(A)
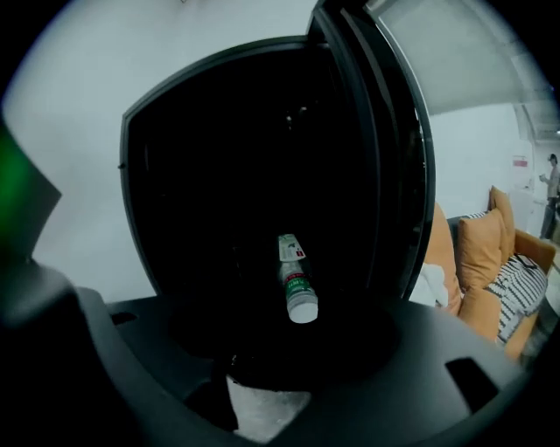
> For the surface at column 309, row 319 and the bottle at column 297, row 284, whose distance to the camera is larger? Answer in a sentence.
The bottle at column 297, row 284 is the farther one.
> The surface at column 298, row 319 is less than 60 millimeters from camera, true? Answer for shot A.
no
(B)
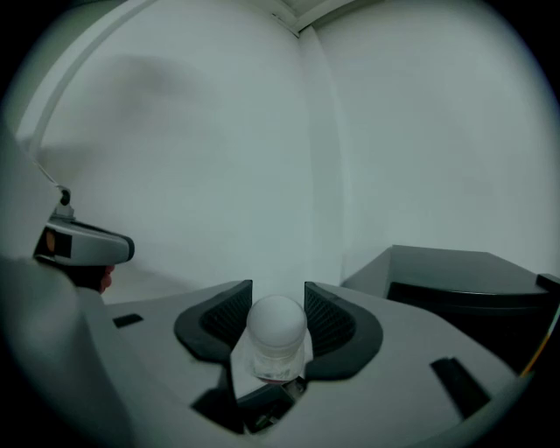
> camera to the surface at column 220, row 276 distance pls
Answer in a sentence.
Its depth is about 315 millimeters.
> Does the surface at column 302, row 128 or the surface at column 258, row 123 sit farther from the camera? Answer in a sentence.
It would be the surface at column 302, row 128.
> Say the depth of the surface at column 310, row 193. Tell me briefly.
About 567 millimeters from the camera.
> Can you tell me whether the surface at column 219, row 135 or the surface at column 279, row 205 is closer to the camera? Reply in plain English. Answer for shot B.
The surface at column 219, row 135, by the look of it.
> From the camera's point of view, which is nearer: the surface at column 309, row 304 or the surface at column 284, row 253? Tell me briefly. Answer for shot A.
Looks like the surface at column 309, row 304.
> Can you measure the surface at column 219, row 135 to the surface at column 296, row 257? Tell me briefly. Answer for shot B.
Roughly 495 millimeters in a straight line.
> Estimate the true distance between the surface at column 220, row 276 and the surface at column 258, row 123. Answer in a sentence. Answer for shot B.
I'd say 477 millimeters.
